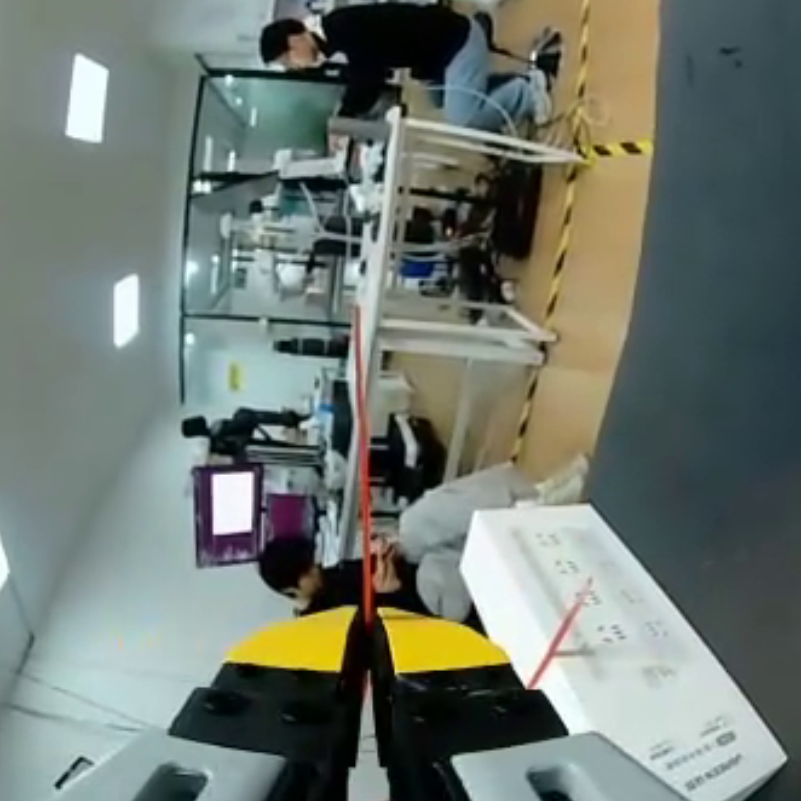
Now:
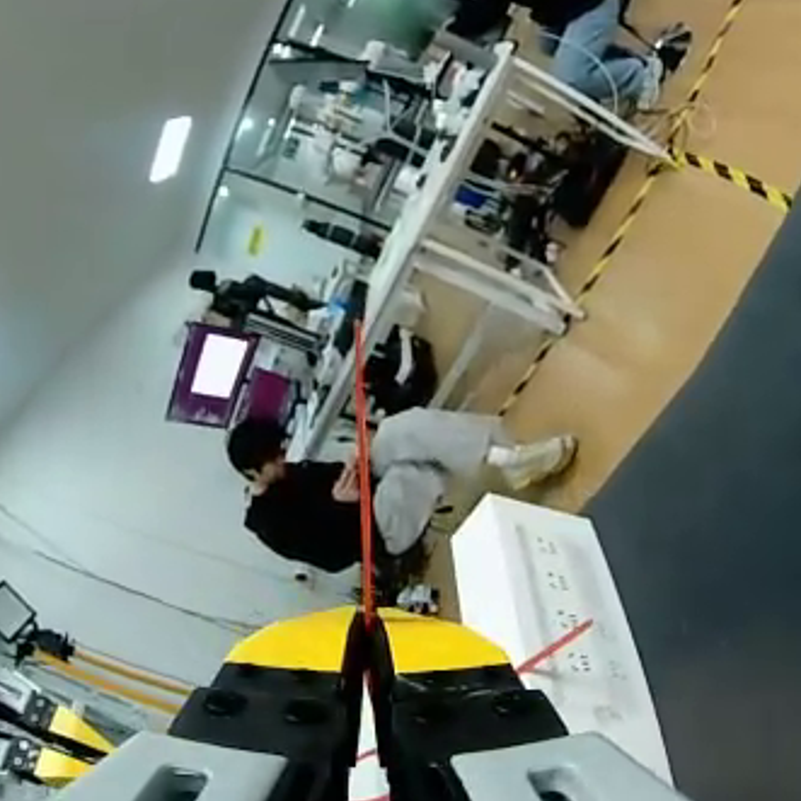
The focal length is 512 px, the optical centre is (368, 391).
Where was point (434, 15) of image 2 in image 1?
[329, 107]
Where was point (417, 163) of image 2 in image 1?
[356, 252]
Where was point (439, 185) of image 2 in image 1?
[379, 264]
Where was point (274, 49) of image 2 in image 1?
[195, 187]
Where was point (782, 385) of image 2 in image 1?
[707, 293]
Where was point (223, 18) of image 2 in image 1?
[137, 170]
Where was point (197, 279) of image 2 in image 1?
[189, 427]
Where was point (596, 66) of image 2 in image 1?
[483, 101]
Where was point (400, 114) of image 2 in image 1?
[329, 213]
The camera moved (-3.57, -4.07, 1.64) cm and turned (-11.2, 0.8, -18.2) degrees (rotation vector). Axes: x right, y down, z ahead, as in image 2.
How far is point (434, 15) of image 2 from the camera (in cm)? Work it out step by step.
In image 1: (329, 107)
Lens distortion: too large to triangulate
Depth by eye: about 446.5 cm
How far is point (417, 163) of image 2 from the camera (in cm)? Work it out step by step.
In image 1: (356, 252)
Lens distortion: too large to triangulate
Depth by eye: about 275.5 cm
